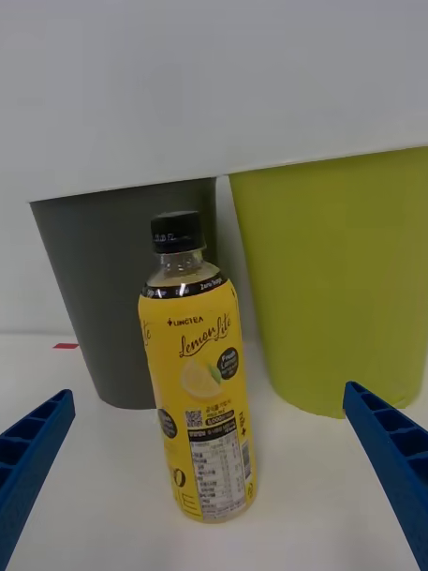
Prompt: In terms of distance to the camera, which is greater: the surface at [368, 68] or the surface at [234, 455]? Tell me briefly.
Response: Looks like the surface at [368, 68].

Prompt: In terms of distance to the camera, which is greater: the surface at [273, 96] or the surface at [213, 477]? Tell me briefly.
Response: Looks like the surface at [273, 96].

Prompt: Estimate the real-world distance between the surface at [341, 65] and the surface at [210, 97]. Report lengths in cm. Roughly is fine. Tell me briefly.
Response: ~15 centimeters

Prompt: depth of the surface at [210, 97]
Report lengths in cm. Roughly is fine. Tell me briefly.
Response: Somewhere near 45 centimeters.

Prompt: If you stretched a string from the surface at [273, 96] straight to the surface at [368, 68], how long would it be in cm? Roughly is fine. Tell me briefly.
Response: roughly 10 centimeters

